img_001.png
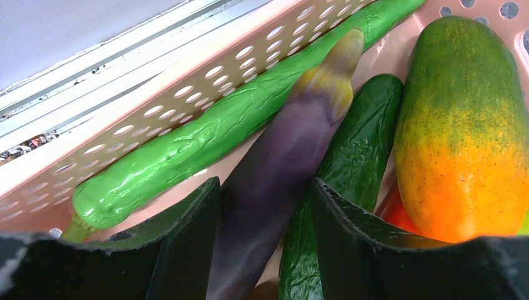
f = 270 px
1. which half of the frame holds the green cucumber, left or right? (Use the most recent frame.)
left
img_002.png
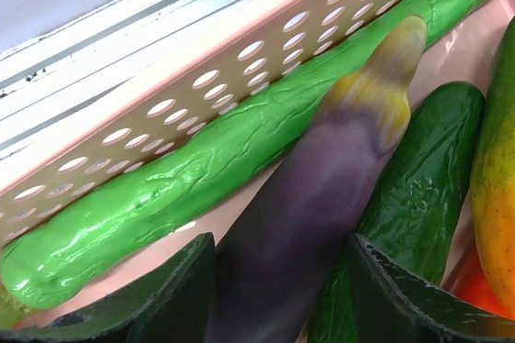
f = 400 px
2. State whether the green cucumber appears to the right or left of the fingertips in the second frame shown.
left
